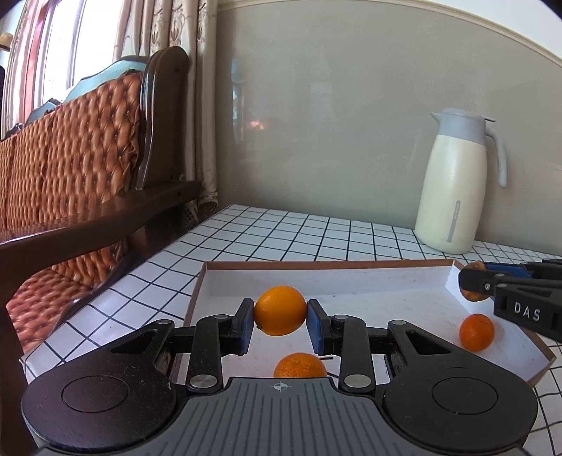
1. I want to know how far the wooden padded chair at column 88, row 158 is from the camera.
501 millimeters
2. Between the white tray at column 351, row 270 and the cream thermos jug at column 457, row 186, what's the distance?
282 millimeters
3. Estimate the depth separation of the checked table at column 281, row 232 relative to the white tray at column 351, row 270.
197 millimeters
4. If you measured from the camera, how much farther would the cream thermos jug at column 457, row 186 be than point column 435, row 424?
350 millimeters
5. How far from the camera would you say point column 446, row 143 is?
389 millimeters
